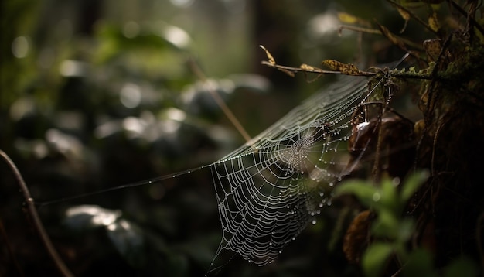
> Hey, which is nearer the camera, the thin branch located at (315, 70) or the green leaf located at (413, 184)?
The green leaf.
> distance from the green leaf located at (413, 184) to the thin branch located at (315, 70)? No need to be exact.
About 263 mm.
